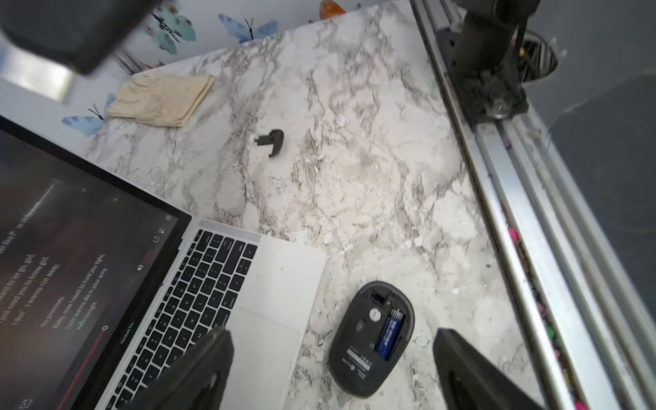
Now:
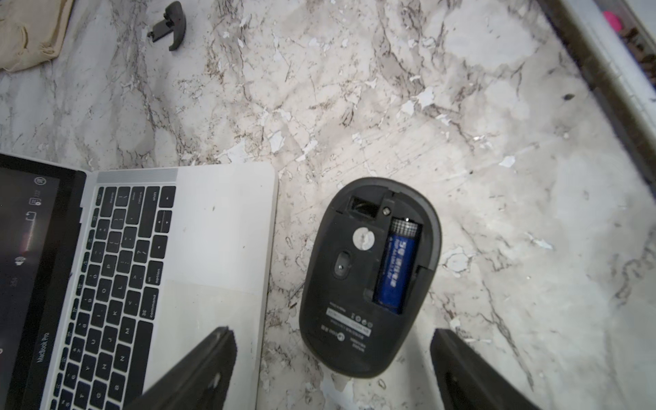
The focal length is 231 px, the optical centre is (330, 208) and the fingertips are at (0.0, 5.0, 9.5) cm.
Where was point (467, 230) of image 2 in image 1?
[429, 323]
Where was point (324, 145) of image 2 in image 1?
[357, 249]
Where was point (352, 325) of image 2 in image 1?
[360, 362]
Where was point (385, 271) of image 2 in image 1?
[383, 335]
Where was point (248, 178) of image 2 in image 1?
[308, 257]
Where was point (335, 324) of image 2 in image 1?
[350, 359]
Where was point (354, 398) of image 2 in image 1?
out of view
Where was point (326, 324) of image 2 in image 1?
[345, 358]
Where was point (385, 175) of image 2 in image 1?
[389, 279]
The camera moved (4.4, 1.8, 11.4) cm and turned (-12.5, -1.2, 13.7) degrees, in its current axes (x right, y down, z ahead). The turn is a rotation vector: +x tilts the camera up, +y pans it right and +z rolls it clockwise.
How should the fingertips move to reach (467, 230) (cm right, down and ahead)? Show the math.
Match in image 1: (429, 323)
Lens distortion: small
With the camera's turn undone = (429, 323) rotated by (12.5, 1.2, -13.7) degrees = (445, 242)
Parallax in x = 445 - 467 = -22 px
Pixels from centre = 445 - 330 = 115 px
Depth = (focal length × move right - pixels from centre × move ahead) / parallax = (231 × 4.4 - 115 × 11.4) / (-22) = (1016.4 - 1311) / (-22) = -294.6 / (-22) = 13.4 cm
Right of the camera = (x - centre x) × depth / focal length = (467 - 330) × 13.4 / 231 = 7.9 cm
Down from the camera = (y - centre y) × depth / focal length = (230 - 208) × 13.4 / 231 = 1.3 cm
From the fingertips = (right, down, depth) - fingertips = (7.9, 1.3, 13.4) - (0.0, 5.0, 9.5) = (7.9, -3.7, 3.9) cm
Is that point where the fingertips would close? no
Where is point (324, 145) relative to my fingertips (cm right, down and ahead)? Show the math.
Match in image 1: (357, 249)
Lens distortion: small, but non-square pixels can throw off triangulation
Depth by eye ≈ 16.1 cm
Right of the camera ≈ -0.4 cm
Down from the camera ≈ -4.1 cm
From the fingertips = (right, down, depth) - fingertips = (-0.4, -4.1, 16.1) - (0.0, 5.0, 9.5) = (-0.4, -9.1, 6.6) cm
Is that point where the fingertips would close? no
